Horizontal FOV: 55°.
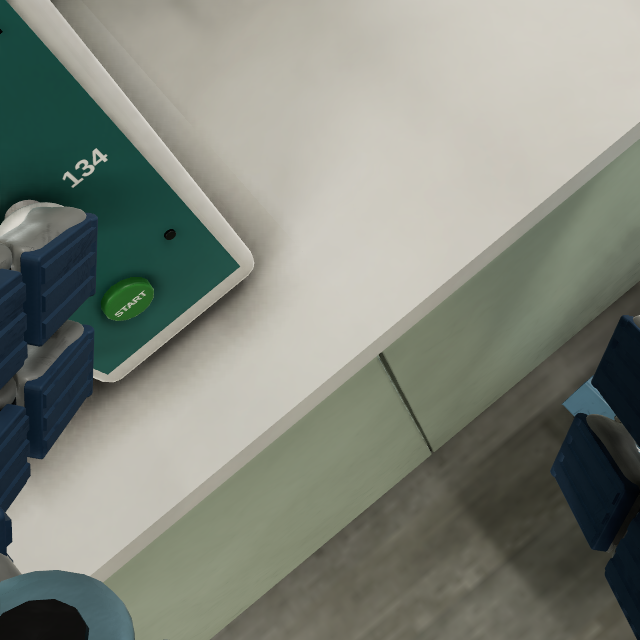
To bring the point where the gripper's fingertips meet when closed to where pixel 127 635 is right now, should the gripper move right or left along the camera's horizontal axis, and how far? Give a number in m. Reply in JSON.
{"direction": "left", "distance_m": 0.022}

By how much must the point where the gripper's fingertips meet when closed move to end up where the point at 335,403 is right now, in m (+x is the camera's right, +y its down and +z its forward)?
(0.008, 0.066, 0.392)

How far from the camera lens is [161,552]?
547mm

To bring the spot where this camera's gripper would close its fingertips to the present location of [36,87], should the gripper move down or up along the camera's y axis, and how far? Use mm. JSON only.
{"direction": "up", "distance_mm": 99}

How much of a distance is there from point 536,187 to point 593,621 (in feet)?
3.233

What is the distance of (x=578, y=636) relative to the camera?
3.604 ft

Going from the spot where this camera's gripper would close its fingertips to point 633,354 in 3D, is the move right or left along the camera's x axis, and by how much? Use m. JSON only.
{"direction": "right", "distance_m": 0.062}

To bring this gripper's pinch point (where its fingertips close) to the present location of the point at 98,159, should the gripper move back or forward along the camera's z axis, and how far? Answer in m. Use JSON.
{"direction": "forward", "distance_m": 0.132}

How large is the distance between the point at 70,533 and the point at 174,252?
0.218 meters

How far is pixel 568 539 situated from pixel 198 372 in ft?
3.200

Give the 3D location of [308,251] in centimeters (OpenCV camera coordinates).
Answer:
(-0.9, -5.1, 45.4)

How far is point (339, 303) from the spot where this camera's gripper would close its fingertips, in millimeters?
287

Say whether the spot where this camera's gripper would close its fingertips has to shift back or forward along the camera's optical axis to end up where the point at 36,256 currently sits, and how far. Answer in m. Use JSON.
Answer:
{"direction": "back", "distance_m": 0.039}

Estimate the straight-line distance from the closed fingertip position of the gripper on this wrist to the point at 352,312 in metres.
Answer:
0.283

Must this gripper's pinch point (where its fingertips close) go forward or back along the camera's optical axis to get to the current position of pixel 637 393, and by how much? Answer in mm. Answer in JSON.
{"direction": "back", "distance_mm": 19}

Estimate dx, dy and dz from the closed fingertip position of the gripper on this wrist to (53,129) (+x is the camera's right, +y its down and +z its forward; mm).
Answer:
(-117, -88, 107)

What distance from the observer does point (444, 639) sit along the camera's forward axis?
1.147 m

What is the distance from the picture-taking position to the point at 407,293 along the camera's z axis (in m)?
0.425

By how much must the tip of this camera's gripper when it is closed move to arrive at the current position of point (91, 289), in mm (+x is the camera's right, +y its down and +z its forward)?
(-58, -15, -11)

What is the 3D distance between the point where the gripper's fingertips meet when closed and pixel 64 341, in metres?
0.064
